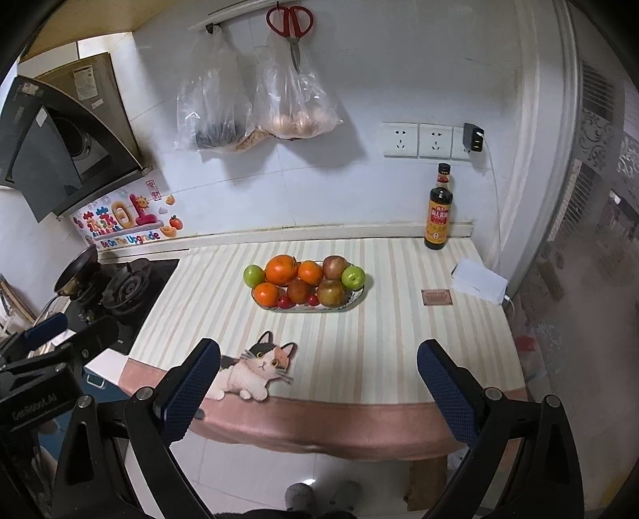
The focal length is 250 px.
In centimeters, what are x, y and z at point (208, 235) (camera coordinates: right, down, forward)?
(-38.2, -12.5, 79.4)

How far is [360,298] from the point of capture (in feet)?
1.86

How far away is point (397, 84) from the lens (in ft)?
1.34

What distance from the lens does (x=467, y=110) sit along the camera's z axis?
1.346 ft

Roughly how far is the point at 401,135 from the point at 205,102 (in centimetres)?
44.4

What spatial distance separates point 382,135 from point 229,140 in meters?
0.35

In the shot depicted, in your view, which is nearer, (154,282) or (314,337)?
(314,337)

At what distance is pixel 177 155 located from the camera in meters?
0.58

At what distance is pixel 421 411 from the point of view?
0.36 meters

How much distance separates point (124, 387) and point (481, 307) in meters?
0.93

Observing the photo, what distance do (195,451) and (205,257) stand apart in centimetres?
105.5

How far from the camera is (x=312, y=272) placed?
572mm

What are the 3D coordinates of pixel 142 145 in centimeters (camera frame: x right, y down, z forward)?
(-54.1, -38.7, 54.3)

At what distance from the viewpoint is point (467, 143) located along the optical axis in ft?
1.46

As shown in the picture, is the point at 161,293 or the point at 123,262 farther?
the point at 123,262

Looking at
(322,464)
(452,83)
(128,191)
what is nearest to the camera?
(452,83)

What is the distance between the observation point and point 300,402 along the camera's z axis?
0.41m

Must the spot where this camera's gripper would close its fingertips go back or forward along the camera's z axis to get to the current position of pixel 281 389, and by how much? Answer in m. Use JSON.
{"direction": "forward", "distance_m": 0.306}

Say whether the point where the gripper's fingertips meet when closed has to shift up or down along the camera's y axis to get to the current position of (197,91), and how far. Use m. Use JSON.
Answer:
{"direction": "up", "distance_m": 0.403}

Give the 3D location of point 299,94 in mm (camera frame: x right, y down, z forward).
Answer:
(-36, -336, 381)

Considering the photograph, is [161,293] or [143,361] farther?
[161,293]

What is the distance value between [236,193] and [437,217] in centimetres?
56.2

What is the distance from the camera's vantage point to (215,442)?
0.97 m

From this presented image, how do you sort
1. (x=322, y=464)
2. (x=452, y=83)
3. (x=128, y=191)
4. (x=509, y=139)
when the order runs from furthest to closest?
(x=322, y=464) > (x=128, y=191) > (x=509, y=139) > (x=452, y=83)

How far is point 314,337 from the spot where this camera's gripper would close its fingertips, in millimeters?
397

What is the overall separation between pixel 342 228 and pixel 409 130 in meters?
0.34

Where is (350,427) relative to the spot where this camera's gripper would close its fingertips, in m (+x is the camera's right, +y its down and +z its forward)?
(0.056, 0.236, 0.236)
